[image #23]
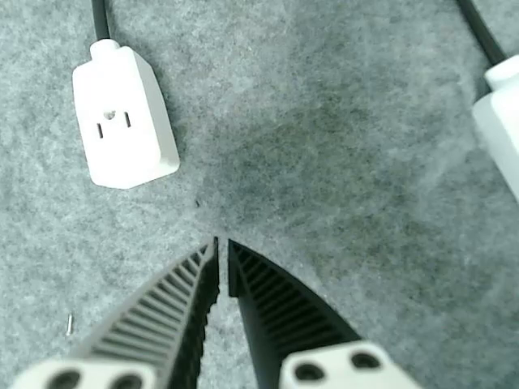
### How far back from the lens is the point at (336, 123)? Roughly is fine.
approximately 14 centimetres

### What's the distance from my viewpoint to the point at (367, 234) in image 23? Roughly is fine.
approximately 14 centimetres

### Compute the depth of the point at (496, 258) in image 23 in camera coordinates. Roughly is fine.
approximately 13 centimetres

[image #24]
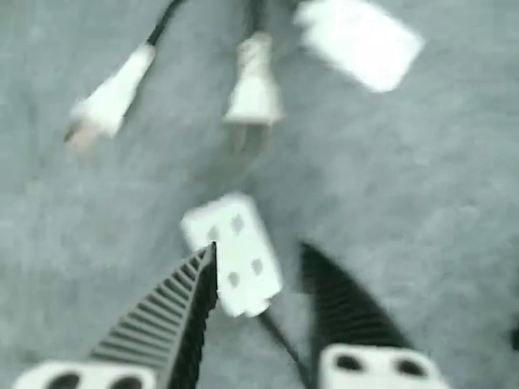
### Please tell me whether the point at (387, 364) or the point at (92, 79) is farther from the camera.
the point at (92, 79)

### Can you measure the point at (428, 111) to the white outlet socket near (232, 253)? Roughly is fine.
approximately 14 centimetres

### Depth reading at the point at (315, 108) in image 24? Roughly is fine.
approximately 19 centimetres

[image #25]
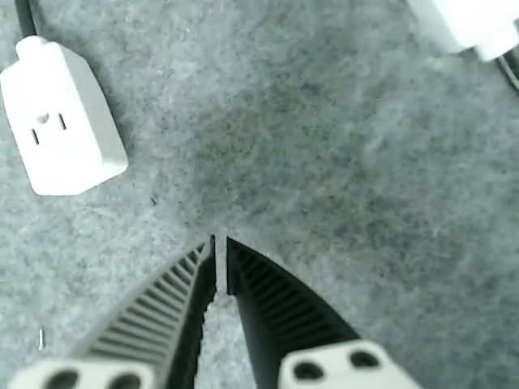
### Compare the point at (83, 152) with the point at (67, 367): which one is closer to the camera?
the point at (67, 367)

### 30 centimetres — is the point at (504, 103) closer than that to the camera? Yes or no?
yes

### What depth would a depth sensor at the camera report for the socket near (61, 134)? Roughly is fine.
approximately 12 centimetres

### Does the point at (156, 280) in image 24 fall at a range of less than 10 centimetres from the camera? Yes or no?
no

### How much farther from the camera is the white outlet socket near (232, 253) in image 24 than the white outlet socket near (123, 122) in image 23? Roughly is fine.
2 centimetres

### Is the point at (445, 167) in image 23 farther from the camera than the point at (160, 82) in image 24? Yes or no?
no

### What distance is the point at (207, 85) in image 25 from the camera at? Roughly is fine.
approximately 14 centimetres

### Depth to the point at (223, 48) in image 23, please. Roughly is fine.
approximately 15 centimetres

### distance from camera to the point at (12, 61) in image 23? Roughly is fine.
approximately 17 centimetres

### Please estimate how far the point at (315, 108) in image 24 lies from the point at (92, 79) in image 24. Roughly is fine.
approximately 10 centimetres

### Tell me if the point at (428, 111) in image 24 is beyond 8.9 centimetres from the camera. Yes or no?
yes

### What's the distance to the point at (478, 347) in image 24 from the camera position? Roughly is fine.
approximately 21 centimetres

